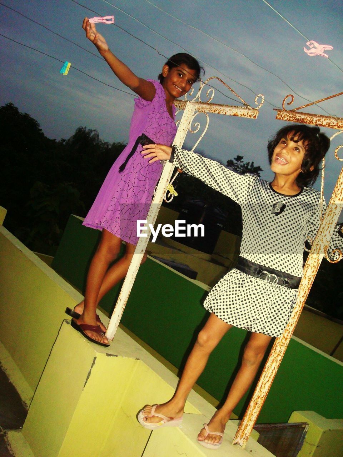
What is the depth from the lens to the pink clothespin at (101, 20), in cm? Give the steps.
Edges: (88, 21), (114, 19)
Physical size parallel to the image plane ≈ 10.7 cm
Size in pixels = √((114 - 88)² + (21 - 19)²) = 26 px
Focal length ≈ 410 px
Depth = focal length · physical size / size in pixels = 410 · 10.7 / 26 = 168.7 cm
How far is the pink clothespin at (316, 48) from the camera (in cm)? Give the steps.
Edges: (306, 42), (331, 50)
Physical size parallel to the image plane ≈ 10.4 cm
Size in pixels = √((331 - 306)² + (50 - 42)²) = 26 px
Depth = focal length · physical size / size in pixels = 410 · 10.4 / 26 = 164.0 cm
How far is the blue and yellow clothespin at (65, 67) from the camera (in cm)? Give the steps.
Edges: (68, 62), (62, 74)
Physical size parallel to the image plane ≈ 8.0 cm
Size in pixels = √((68 - 62)² + (74 - 62)²) = 13 px
Depth = focal length · physical size / size in pixels = 410 · 8.0 / 13 = 252.3 cm
